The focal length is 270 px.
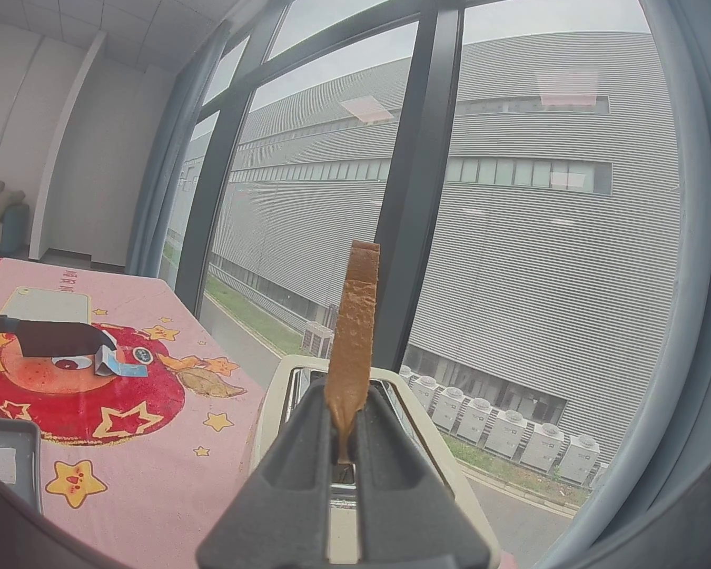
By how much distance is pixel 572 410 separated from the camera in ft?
1.498

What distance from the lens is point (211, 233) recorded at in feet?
5.243

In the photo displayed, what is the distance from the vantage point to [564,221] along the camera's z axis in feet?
1.553

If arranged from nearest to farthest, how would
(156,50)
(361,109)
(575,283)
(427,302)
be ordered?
(575,283) → (427,302) → (361,109) → (156,50)

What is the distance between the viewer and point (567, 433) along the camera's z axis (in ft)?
1.478

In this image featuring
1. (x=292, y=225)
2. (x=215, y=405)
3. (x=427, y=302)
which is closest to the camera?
(x=215, y=405)

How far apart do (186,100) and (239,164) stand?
46.39 inches

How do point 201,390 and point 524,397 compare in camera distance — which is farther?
point 524,397

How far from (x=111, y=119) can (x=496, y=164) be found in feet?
13.727

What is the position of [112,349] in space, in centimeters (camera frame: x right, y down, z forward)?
(-40.2, 12.3, 36.3)

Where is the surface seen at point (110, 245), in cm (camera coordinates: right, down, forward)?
(-312.6, -39.2, 272.1)

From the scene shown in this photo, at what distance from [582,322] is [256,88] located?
2.053m

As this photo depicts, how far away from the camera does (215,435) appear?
12.33 inches

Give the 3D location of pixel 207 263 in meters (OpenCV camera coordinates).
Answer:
(-0.944, -0.117, 1.616)

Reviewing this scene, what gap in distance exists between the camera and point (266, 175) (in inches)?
48.76

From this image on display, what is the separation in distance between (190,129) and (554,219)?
2548 mm

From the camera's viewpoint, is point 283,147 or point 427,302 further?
point 283,147

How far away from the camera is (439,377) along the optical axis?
64.2 centimetres

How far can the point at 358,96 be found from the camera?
2.872 ft

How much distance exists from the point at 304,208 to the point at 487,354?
2.653ft

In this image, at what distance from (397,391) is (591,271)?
0.479m

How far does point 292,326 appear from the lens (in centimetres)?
102.3

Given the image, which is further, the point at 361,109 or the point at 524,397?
the point at 361,109
